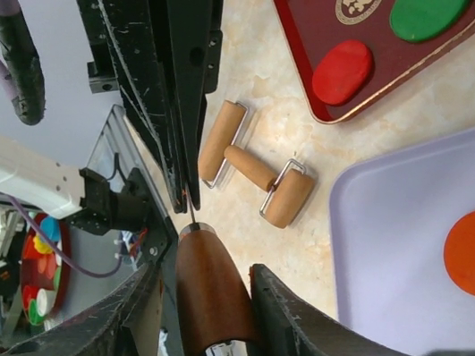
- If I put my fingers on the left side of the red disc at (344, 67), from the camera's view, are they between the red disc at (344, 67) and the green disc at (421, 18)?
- No.
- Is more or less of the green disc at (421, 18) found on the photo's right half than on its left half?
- More.
